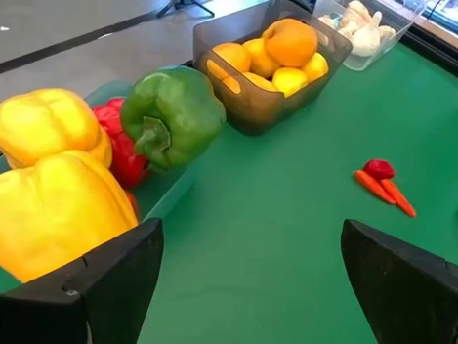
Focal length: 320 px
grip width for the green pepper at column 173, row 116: 7.3 cm.
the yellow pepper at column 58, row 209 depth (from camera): 16.5 cm.
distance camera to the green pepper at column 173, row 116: 22.8 cm.
